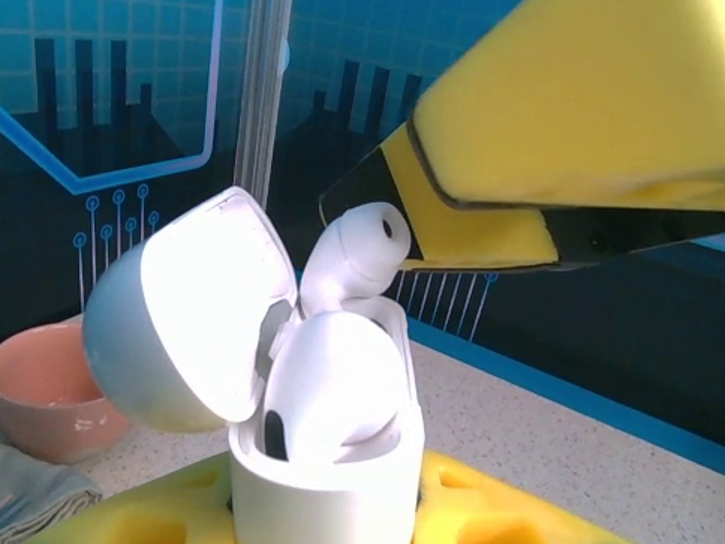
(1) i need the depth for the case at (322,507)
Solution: 57 millimetres
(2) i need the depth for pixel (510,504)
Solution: 73 millimetres
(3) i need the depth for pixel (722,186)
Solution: 77 millimetres
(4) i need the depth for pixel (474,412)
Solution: 619 millimetres
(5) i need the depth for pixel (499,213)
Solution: 148 millimetres
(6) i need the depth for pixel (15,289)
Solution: 567 millimetres
